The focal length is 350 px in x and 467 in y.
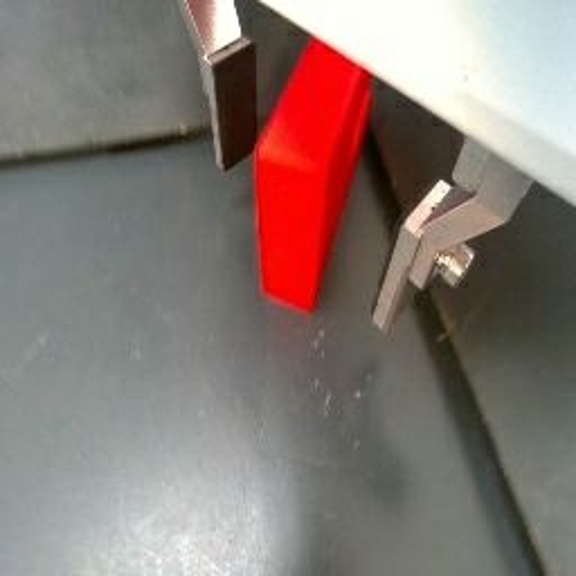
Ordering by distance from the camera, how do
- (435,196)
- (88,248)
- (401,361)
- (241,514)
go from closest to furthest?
(435,196) < (241,514) < (401,361) < (88,248)

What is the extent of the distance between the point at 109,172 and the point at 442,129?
0.592 feet

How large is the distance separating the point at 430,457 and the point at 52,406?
0.498 ft

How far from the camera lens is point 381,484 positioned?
0.428ft

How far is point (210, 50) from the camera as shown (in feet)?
0.453

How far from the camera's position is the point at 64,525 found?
124 mm

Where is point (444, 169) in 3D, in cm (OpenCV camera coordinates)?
(8.0, -4.4, 17.2)

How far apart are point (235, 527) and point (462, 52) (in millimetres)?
124

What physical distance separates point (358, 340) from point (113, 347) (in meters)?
0.108

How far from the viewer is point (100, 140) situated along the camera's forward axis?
0.199 meters

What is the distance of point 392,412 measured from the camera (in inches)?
5.59

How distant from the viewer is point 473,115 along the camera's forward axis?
0.068m

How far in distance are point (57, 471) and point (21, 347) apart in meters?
0.049

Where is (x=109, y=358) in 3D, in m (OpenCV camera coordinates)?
(-0.074, 0.022, 0.152)

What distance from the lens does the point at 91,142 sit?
0.199 metres

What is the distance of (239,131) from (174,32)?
2.94 inches

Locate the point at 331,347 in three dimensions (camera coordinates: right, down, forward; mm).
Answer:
(22, 19, 154)

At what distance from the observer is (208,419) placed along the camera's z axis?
14.1cm

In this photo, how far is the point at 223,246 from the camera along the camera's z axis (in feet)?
0.583

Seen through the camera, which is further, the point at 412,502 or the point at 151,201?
the point at 151,201

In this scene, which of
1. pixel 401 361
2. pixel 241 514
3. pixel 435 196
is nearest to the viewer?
pixel 435 196

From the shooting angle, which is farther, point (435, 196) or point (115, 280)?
point (115, 280)

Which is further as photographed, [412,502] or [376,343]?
[376,343]
